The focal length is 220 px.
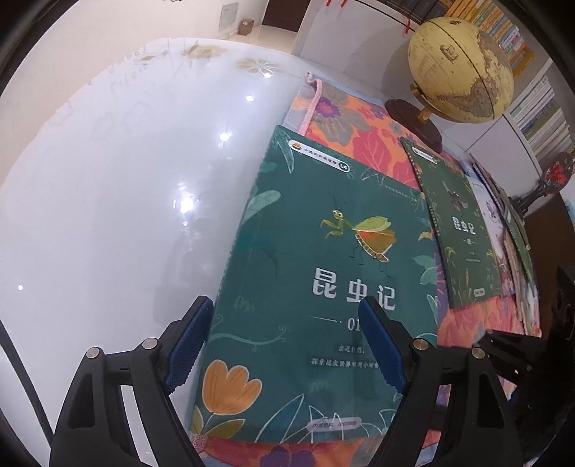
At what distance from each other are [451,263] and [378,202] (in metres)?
0.110

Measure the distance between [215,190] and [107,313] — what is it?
0.386 feet

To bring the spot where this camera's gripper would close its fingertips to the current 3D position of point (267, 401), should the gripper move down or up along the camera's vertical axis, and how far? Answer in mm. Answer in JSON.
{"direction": "down", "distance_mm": 51}

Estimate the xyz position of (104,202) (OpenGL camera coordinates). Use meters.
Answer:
(-0.143, 0.029, -0.129)

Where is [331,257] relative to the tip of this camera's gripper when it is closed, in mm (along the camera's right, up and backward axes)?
(29, 23, -7)

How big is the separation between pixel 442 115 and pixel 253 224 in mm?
393

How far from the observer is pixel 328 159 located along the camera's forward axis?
0.569 ft

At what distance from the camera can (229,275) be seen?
0.115 m

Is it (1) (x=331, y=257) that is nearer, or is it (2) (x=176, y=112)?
(1) (x=331, y=257)

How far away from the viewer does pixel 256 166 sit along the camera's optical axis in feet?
0.584

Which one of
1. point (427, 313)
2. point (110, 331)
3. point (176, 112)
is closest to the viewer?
point (110, 331)

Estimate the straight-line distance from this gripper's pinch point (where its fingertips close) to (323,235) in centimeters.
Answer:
4.7

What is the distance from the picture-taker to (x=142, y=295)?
11.3 centimetres

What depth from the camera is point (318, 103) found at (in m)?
0.221

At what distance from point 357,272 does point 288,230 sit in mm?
53

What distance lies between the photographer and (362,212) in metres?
0.162

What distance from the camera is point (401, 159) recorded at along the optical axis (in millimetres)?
229

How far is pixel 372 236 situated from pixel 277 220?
73 millimetres

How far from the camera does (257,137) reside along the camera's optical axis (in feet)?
0.635

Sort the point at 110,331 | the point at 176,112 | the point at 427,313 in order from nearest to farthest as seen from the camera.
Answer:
1. the point at 110,331
2. the point at 427,313
3. the point at 176,112

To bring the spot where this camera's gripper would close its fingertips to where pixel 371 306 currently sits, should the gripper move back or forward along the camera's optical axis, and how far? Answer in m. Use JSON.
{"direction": "back", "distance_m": 0.032}

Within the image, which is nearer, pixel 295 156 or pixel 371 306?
pixel 371 306

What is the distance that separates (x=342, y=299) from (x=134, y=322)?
130 millimetres

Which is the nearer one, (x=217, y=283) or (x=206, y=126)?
(x=217, y=283)

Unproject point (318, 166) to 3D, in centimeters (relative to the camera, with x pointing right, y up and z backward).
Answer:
(2.6, 5.8, -16.6)

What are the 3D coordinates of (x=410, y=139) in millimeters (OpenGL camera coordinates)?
(185, 148, -263)

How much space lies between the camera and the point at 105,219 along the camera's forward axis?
125 millimetres
